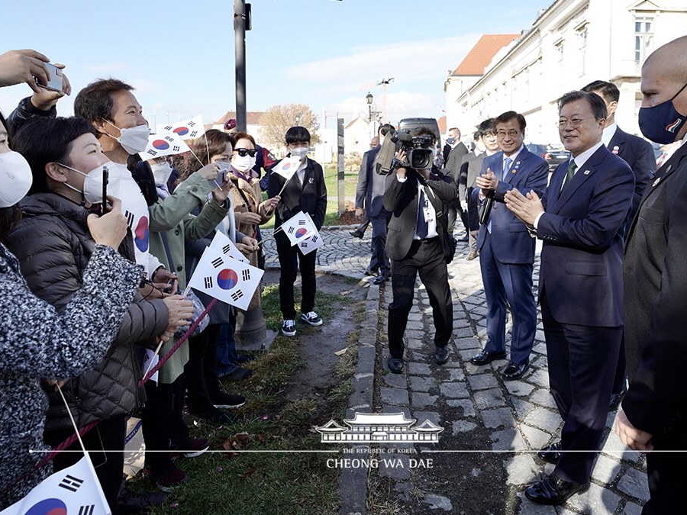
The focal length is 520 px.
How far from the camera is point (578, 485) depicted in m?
2.86

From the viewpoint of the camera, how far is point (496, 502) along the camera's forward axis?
9.67 ft

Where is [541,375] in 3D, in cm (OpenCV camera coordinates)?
(175, 104, 447)

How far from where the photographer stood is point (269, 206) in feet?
18.3

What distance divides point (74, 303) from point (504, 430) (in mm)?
2982

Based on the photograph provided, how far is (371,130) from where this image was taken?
2820 centimetres

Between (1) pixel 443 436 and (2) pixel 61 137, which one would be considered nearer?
(2) pixel 61 137

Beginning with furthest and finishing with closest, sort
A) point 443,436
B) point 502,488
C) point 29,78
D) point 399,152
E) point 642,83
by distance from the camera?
point 399,152
point 443,436
point 502,488
point 29,78
point 642,83

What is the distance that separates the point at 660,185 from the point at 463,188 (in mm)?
10018

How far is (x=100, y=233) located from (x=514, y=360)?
3.63m

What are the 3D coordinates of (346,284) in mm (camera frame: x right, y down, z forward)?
(64, 424, 8025)

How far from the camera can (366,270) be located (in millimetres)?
8730

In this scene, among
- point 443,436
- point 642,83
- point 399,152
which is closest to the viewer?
point 642,83

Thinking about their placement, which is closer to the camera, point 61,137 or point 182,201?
point 61,137

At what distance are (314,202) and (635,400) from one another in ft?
16.0

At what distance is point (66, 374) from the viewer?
1.65m

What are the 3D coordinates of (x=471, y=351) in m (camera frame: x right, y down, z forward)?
(1.29, 0.95, 5.16)

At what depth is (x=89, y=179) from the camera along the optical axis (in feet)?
7.67

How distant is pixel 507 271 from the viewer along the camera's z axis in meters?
4.66

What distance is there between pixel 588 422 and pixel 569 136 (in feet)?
5.73

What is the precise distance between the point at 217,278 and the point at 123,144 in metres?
1.02

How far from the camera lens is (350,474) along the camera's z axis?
3195 mm
